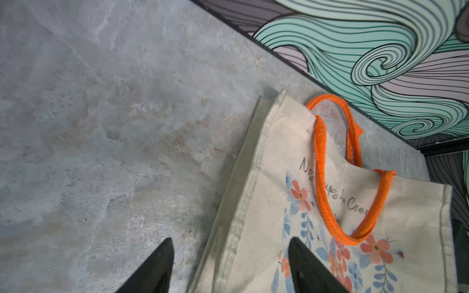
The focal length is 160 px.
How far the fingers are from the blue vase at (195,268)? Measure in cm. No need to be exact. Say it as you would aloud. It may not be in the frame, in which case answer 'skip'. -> skip
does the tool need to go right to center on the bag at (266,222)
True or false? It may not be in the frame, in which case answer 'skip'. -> true
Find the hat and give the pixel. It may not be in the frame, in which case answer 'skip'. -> skip
